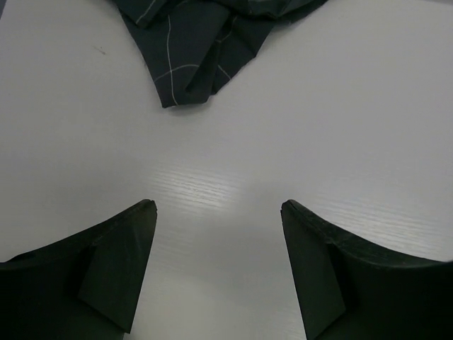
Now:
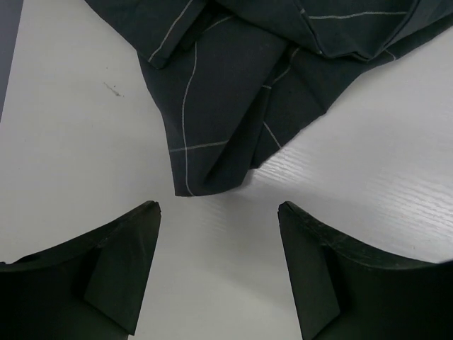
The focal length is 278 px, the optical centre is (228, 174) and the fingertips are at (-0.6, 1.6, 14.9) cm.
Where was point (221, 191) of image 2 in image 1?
[195, 102]
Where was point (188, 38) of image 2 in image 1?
[164, 11]
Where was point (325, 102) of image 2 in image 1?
[254, 49]
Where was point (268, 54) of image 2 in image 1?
[220, 18]
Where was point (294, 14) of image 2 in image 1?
out of view
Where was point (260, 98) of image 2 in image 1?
[215, 47]
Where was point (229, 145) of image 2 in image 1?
[199, 71]
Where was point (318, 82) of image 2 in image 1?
[250, 36]
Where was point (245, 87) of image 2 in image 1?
[208, 36]
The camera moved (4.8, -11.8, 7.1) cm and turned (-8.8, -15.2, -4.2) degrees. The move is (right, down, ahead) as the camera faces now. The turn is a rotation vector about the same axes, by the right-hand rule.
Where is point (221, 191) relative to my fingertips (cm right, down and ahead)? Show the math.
In image 1: (195, 102)
Lens distortion: small
Without the rotation = (195, 102) rotated by (8.8, 15.2, 4.2) degrees = (277, 54)
Parallax in y = 54 - 191 = -137 px
Pixels from centre = 54 - 174 = -120 px
Depth = (focal length * move down - pixels from centre * move ahead) / parallax = (278 * (-11.8) - (-120) * 7.1) / (-137) = (-3280.4 - (-852)) / (-137) = -2428.4 / (-137) = 17.7 cm
Right of the camera = (x - centre x) * depth / focal length = (221 - 228) * 17.7 / 278 = -0.4 cm
Down from the camera = (y - centre y) * depth / focal length = (191 - 174) * 17.7 / 278 = 1.1 cm
Offset = (right, down, depth) - fingertips = (-0.4, 1.1, 17.7) - (-0.6, 1.6, 14.9) = (0.2, -0.5, 2.8) cm
Would closing now pinch that exact spot? no
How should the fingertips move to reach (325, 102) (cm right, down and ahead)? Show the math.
In image 1: (254, 49)
Lens distortion: small
Without the rotation = (254, 49) rotated by (8.8, 15.2, 4.2) degrees = (351, -13)
Parallax in y = -13 - 102 = -115 px
Pixels from centre = -13 - 174 = -187 px
Depth = (focal length * move down - pixels from centre * move ahead) / parallax = (278 * (-11.8) - (-187) * 7.1) / (-115) = (-3280.4 - (-1327.7)) / (-115) = -1952.7 / (-115) = 17.0 cm
Right of the camera = (x - centre x) * depth / focal length = (325 - 228) * 17.0 / 278 = 5.9 cm
Down from the camera = (y - centre y) * depth / focal length = (102 - 174) * 17.0 / 278 = -4.4 cm
Offset = (right, down, depth) - fingertips = (5.9, -4.4, 17.0) - (-0.6, 1.6, 14.9) = (6.5, -6.0, 2.1) cm
Would closing now pinch that exact spot? no
